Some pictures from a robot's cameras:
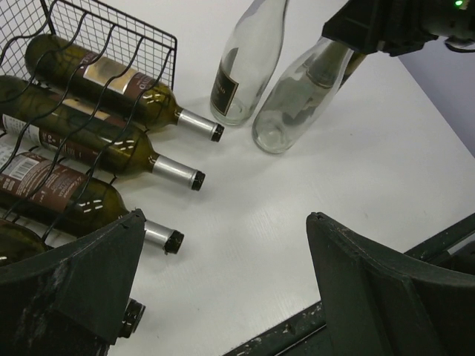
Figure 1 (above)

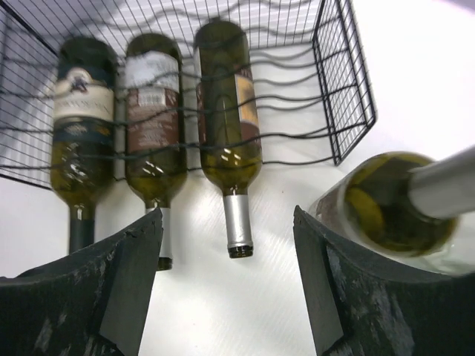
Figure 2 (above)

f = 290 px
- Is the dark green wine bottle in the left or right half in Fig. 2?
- Left.
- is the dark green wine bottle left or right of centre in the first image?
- Left.
